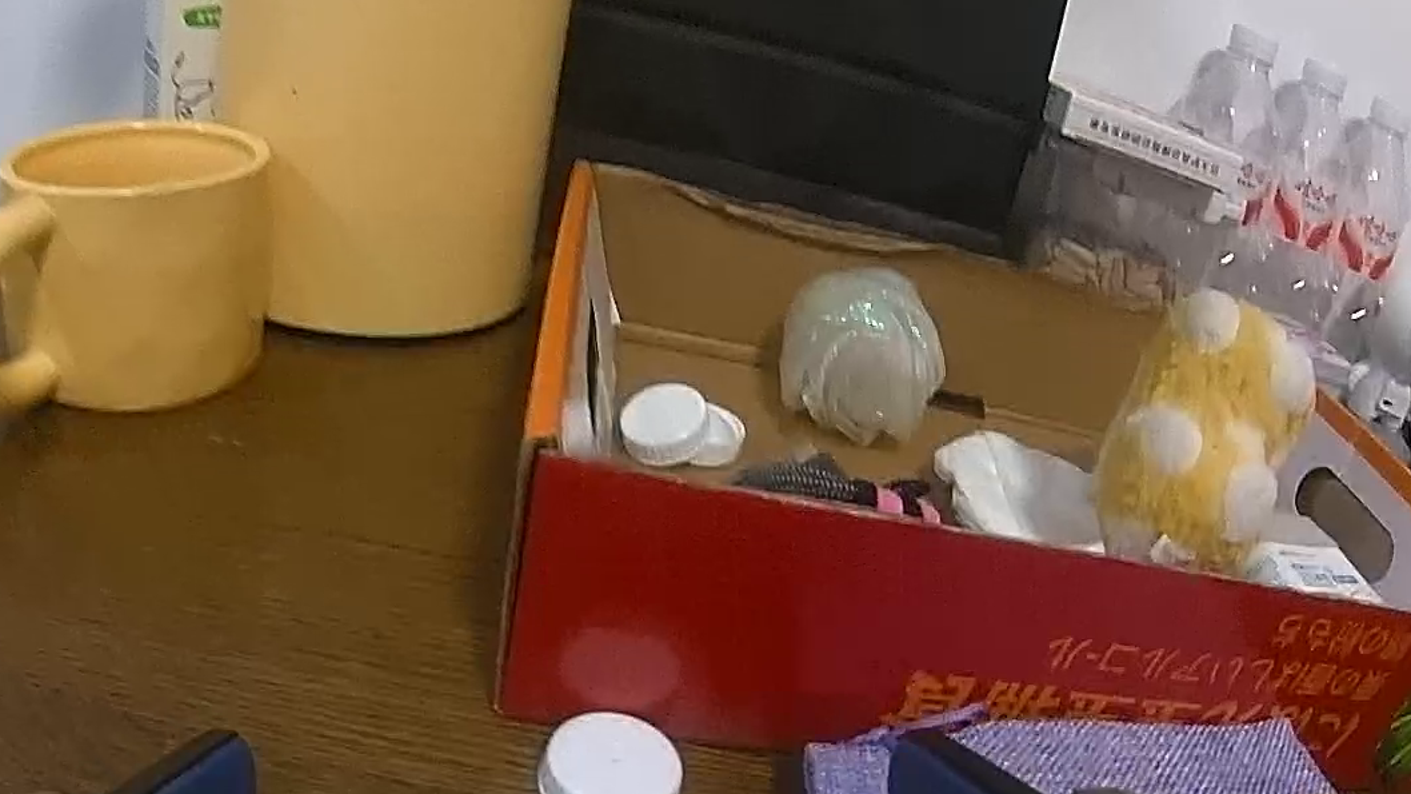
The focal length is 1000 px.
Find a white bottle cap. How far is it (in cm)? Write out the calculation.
Position in the image: (611, 774)
Opposite edges: (539, 763), (682, 792)
Span in pixels = √((682 − 539)² + (792 − 763)²) = 146 px
Physical span ≈ 3.0 cm
Distance = focal length × physical span / span in pixels = 1000 × 3.0 / 146 = 20.5 cm
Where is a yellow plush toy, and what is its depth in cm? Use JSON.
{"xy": [1208, 438], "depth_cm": 24.3}
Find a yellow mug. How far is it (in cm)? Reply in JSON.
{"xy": [115, 284], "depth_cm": 27.5}
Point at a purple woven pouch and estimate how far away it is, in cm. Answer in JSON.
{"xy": [1174, 773], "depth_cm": 18.8}
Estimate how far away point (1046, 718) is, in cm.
20.8
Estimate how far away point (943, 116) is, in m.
0.432
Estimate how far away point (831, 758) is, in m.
0.199
